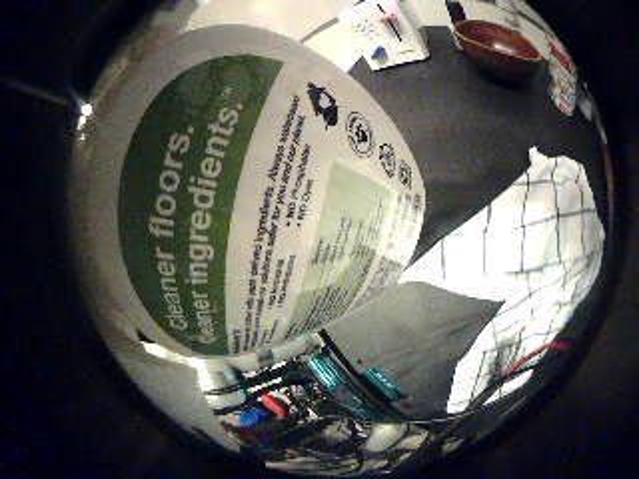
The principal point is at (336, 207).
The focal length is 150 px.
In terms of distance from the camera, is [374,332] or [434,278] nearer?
[434,278]

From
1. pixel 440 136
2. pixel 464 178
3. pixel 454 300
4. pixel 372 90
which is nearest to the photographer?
pixel 454 300

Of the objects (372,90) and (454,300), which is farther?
(372,90)

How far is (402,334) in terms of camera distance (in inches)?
6.18

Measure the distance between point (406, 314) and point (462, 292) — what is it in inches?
3.15

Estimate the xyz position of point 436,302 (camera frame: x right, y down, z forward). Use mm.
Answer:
(123, 127, 148)

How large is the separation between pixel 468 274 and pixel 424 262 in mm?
59

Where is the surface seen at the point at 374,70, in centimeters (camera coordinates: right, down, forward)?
(9.8, -37.7, 33.4)

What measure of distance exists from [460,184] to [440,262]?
10.6cm

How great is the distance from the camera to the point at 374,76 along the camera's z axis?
0.327m

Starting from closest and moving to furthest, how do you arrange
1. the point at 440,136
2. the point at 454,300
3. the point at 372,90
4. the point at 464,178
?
the point at 454,300, the point at 464,178, the point at 440,136, the point at 372,90

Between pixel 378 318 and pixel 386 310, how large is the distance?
19mm

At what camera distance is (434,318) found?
5.56 inches

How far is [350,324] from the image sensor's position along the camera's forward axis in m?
0.206

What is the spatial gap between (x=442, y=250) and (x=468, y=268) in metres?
0.041

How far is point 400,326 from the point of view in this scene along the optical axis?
6.41 inches

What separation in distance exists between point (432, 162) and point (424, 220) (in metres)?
0.087

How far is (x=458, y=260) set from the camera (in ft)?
0.459

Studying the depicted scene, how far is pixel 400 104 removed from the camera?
0.256 metres

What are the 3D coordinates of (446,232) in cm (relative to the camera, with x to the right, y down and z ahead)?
(13.5, 3.8, 16.5)

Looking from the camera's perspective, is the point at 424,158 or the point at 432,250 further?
the point at 424,158

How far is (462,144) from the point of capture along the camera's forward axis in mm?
173

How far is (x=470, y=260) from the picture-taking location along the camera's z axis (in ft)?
0.435
